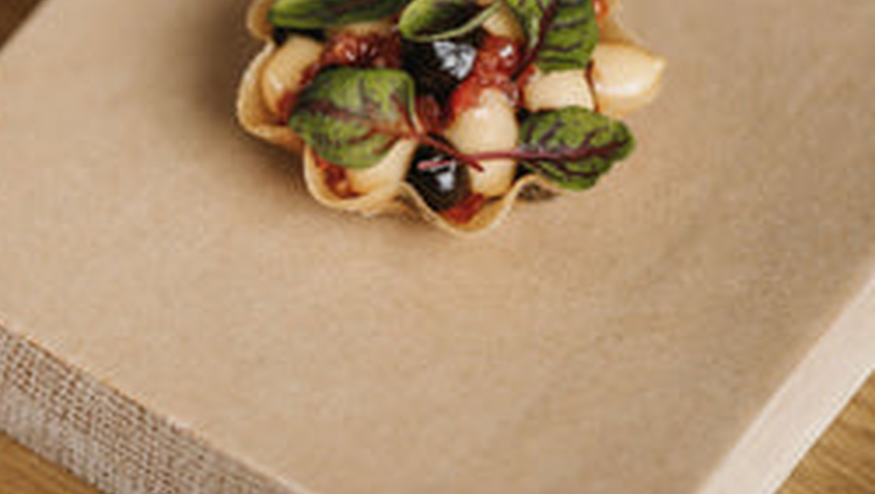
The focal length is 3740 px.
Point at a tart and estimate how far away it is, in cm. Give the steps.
Pixel: (442, 71)
Edges: (250, 64), (659, 78)
Span in the image = sqrt((659 - 250)^2 + (78 - 64)^2) = 409 px
True span: about 5.1 cm
Distance from the camera = focal length * true span / span in the image = 3740 * 5.1 / 409 = 46.6 cm
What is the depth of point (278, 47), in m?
0.48
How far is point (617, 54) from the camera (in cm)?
47.2
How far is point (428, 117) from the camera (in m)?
0.47
